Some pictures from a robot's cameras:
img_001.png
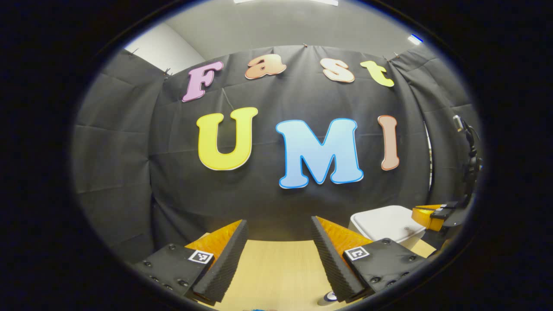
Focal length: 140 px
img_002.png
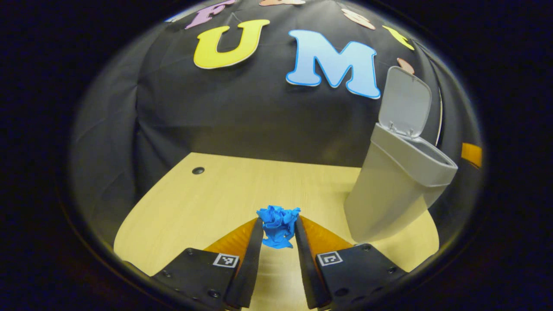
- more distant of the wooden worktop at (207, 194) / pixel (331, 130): pixel (331, 130)
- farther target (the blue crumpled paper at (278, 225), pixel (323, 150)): pixel (323, 150)
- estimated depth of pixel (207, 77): 41.8 cm
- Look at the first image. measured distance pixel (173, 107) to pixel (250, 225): 94.3 cm
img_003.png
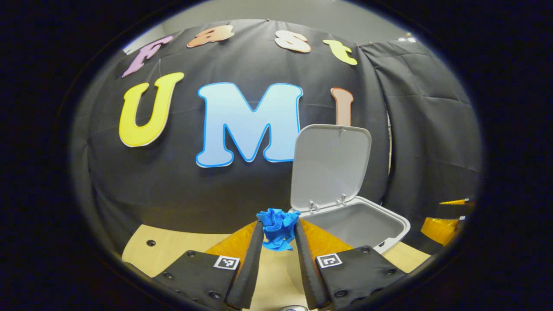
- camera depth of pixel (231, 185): 46.2 cm
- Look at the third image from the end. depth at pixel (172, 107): 67.1 cm
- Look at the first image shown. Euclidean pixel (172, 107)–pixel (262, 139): 69.7 cm
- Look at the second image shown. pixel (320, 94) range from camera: 44.4 cm
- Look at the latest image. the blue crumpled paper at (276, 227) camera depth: 12.2 cm
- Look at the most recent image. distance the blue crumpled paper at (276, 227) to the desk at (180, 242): 55.7 cm
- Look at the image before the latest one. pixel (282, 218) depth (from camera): 12.8 cm
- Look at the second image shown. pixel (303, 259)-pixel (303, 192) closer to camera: pixel (303, 259)
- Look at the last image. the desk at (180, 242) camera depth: 36.5 cm
